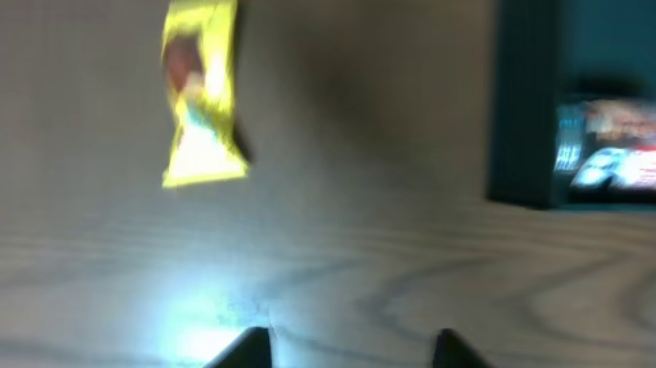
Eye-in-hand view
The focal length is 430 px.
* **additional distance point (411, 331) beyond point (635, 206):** 0.06 meters
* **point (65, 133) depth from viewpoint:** 0.28 meters
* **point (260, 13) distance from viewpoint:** 0.29 meters
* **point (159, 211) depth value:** 0.29 meters
